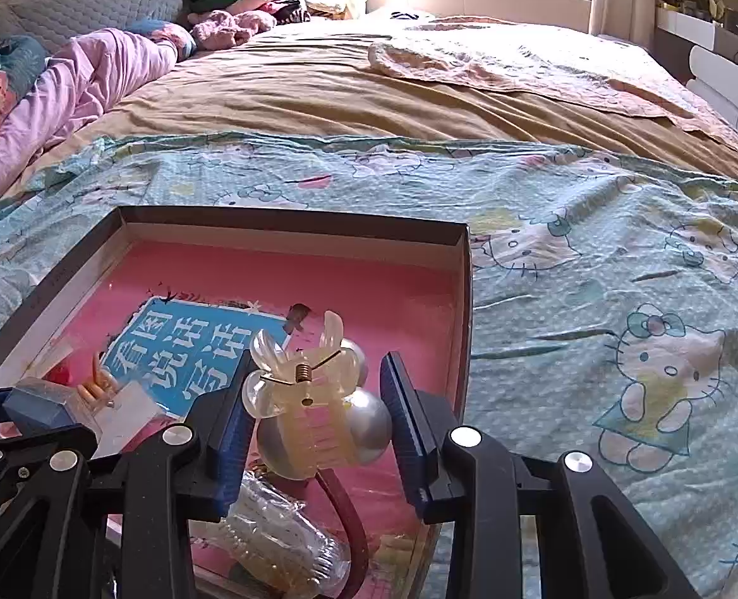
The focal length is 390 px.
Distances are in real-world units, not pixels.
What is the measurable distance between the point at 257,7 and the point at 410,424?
2.10 metres

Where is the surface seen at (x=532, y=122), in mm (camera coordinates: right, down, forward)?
(221, -224, 437)

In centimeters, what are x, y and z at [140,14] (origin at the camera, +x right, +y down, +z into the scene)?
(-105.7, -136.0, 123.5)

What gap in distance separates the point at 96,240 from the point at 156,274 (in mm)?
73

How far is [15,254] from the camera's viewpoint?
1.081 ft

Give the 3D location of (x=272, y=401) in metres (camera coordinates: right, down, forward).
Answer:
(-0.025, 0.027, 0.098)

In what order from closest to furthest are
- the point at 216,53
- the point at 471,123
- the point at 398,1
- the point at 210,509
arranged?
the point at 210,509 < the point at 471,123 < the point at 216,53 < the point at 398,1

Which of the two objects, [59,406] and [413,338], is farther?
[413,338]

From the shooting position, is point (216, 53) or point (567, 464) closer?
point (567, 464)

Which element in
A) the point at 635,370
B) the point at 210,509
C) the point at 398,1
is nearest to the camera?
the point at 210,509

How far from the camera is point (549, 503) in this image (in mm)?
72

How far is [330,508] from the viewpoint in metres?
0.16

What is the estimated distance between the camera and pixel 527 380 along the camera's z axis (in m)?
0.20

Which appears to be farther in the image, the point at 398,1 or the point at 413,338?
the point at 398,1

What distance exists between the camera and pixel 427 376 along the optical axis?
20.8 cm

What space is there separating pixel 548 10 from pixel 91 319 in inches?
110.84

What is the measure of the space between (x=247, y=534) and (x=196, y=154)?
47.0 centimetres

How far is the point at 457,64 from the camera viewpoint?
2.097 feet

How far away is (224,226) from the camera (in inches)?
11.20

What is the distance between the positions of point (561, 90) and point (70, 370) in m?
0.75

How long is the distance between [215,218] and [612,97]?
67.7cm

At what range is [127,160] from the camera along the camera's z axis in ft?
1.56

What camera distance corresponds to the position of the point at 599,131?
0.42 meters
